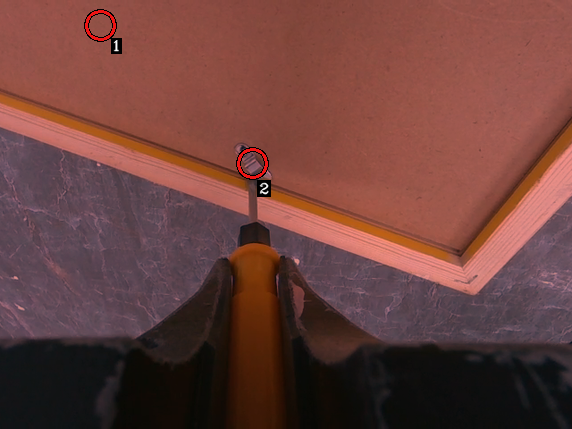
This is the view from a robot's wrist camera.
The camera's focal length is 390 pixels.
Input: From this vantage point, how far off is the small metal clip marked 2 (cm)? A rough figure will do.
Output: 19
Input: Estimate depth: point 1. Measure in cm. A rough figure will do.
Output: 16
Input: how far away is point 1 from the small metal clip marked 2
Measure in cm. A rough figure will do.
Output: 9
